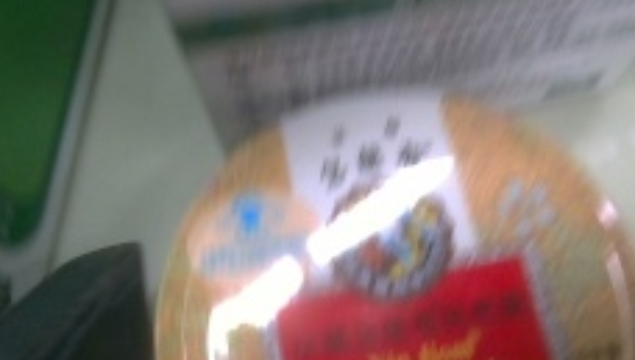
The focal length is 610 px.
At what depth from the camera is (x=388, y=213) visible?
0.293 feet

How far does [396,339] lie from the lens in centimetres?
8.3

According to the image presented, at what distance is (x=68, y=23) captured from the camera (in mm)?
116

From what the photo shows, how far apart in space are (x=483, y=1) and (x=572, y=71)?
1.37 inches

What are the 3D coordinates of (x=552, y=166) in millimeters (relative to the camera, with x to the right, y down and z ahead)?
(36, -2, 91)

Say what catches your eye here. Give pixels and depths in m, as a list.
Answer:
- round candy tin (408, 330): 0.083 m

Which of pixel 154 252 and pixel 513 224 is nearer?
pixel 513 224

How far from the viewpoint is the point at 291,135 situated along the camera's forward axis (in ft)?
0.31

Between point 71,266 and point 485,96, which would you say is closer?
point 71,266

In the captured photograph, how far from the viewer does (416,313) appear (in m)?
0.08

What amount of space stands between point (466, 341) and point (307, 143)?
0.04m

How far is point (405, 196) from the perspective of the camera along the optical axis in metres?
0.09

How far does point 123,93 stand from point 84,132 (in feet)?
0.04

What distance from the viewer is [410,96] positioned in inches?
3.78

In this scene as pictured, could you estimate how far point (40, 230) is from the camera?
0.11 metres

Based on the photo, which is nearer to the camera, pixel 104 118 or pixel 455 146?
pixel 455 146

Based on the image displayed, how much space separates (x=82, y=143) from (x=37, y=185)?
0.02 m

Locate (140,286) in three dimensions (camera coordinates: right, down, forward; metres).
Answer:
(-0.025, 0.015, 0.087)
